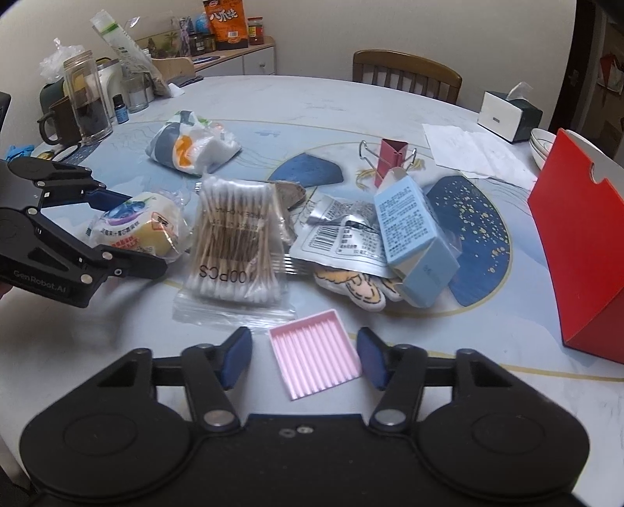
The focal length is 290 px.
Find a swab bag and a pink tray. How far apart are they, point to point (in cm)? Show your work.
Swab bag: pixel (234, 242), depth ~ 16.7 cm
Pink tray: pixel (316, 353), depth ~ 16.1 cm
Difference across the image ~ 8.0 cm
Depth difference = 16.7 - 16.1 = 0.6 cm
Distance = sqrt(difference across the image**2 + depth difference**2) = sqrt(8.0**2 + 0.6**2) = 8.0 cm
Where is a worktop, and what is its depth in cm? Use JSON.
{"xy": [487, 343], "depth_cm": 16.4}
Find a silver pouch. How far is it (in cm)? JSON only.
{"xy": [339, 242], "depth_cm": 18.3}
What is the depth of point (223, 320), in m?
0.174
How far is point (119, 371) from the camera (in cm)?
7.1
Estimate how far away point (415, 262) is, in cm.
14.5
